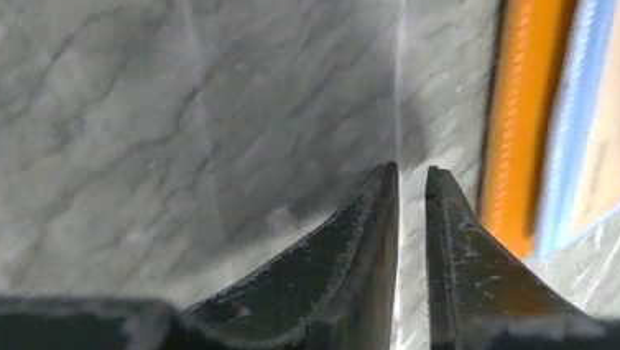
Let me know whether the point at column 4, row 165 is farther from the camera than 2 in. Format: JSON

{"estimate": true}

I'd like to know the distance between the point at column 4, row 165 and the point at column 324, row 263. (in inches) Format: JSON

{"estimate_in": 2.0}

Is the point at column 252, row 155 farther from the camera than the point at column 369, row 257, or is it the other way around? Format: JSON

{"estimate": "point at column 252, row 155"}

